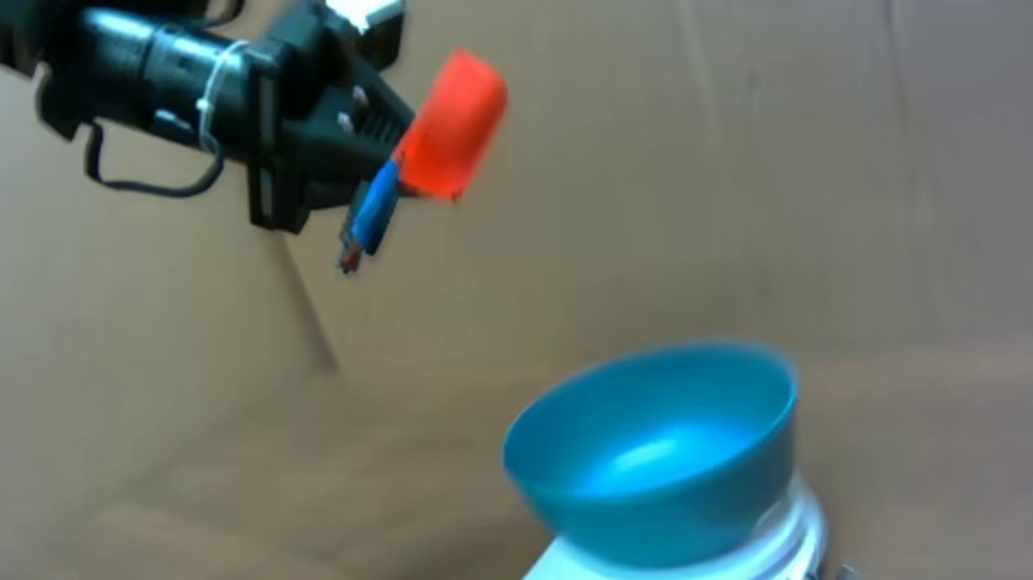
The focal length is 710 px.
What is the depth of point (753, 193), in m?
0.590
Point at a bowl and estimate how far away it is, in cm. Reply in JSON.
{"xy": [648, 447], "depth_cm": 47.0}
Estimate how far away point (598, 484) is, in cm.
46.1
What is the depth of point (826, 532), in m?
0.405
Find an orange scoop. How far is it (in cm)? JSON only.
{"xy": [445, 141], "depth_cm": 30.1}
